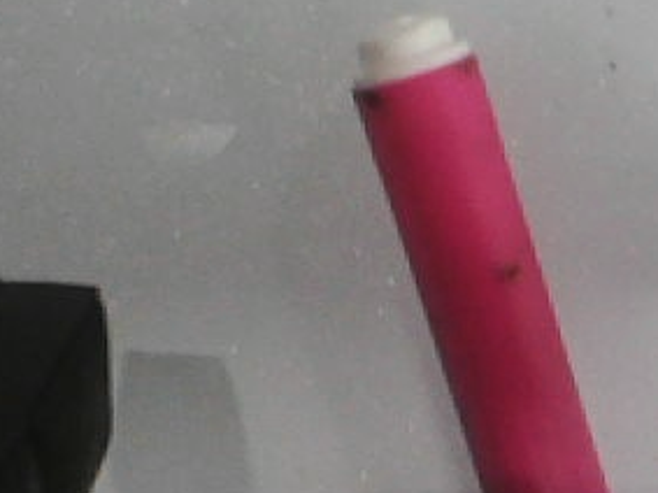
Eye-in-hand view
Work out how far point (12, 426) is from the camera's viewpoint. 9.1 centimetres
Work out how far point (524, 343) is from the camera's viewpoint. 13.5 centimetres
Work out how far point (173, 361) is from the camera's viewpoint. 15.7 centimetres
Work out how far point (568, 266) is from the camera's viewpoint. 14.8 centimetres
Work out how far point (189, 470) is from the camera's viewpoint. 15.9 centimetres
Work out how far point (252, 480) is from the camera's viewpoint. 15.9 centimetres
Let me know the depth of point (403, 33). 13.4 centimetres
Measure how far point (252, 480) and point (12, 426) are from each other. 7.1 centimetres
